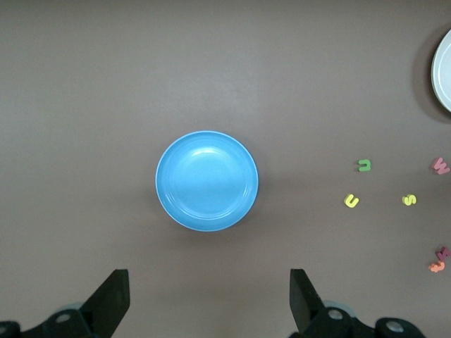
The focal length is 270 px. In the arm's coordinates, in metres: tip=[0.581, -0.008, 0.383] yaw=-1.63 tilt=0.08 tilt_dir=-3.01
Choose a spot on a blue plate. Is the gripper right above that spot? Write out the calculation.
Blue plate: at (207, 175)
Where the gripper would land: (219, 171)
Error right in the image: about -0.024 m
Error up in the image: about -0.008 m
Image right, in the arm's axes = (cos(yaw), sin(yaw)) = (cos(-1.63), sin(-1.63)) = (-0.059, -0.998)
Image up, in the arm's axes = (-sin(yaw), cos(yaw)) = (0.998, -0.059)
Move = error right * image right + error up * image up = -0.024 * (-0.059, -0.998) + (-0.008) * (0.998, -0.059) = (-0.007, 0.024) m
Target = tip + move = (0.581, -0.008) + (-0.007, 0.024) = (0.574, 0.016) m
Distance to move = sqrt((-0.007)^2 + 0.024^2) = 0.025 m
Lined up (within 0.02 m)? 0.025 >= 0.02, so no
